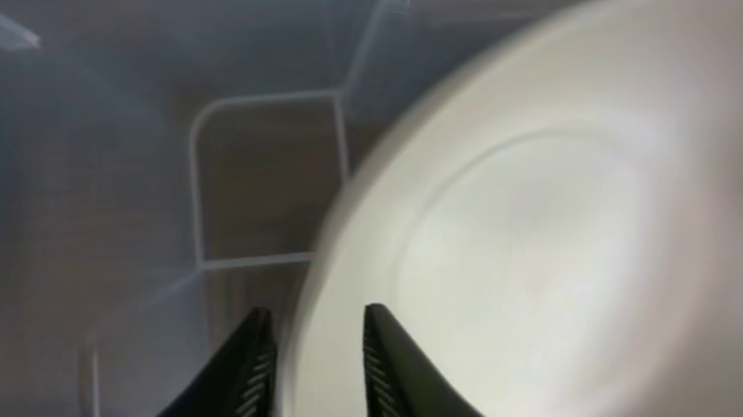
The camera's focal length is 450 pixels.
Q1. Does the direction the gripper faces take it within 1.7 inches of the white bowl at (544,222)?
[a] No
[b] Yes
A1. a

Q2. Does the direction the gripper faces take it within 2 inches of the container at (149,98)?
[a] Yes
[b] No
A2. b

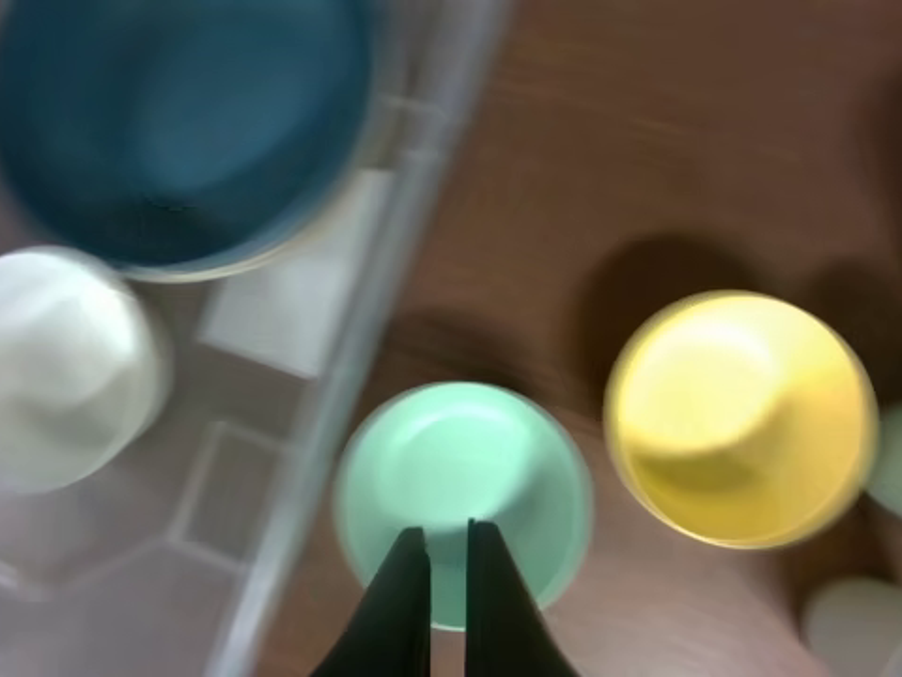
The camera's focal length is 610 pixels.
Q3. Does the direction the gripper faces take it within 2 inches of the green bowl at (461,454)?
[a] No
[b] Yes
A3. a

